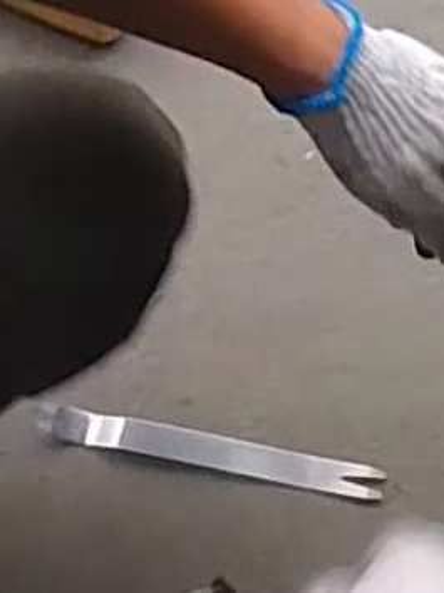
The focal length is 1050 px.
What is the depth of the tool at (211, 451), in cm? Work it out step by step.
Opposite edges: (38, 416), (380, 482)
True span parallel to the image plane ≈ 23.8 cm
Apparent span = √((380 - 38)² + (482 - 416)²) = 348 px
Depth = focal length · true span / apparent span = 1050 · 23.8 / 348 = 71.8 cm
